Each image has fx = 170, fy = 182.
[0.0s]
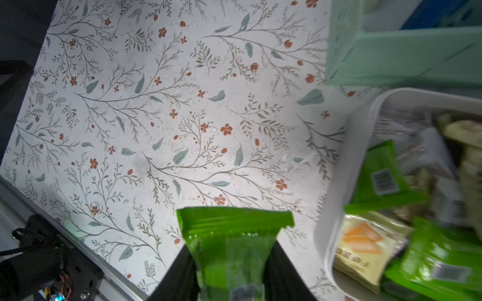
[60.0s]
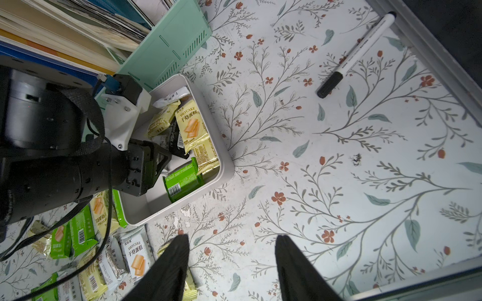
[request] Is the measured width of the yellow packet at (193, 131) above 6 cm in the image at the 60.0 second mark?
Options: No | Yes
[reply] No
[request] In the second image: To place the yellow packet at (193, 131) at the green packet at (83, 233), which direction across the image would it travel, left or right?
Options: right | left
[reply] left
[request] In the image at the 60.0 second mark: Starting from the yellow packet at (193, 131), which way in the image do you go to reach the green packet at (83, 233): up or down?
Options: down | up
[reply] down
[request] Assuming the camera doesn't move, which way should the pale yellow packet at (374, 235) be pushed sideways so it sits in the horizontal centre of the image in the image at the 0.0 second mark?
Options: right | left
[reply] left
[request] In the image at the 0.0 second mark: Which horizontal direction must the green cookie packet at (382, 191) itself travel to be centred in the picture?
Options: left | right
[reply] left
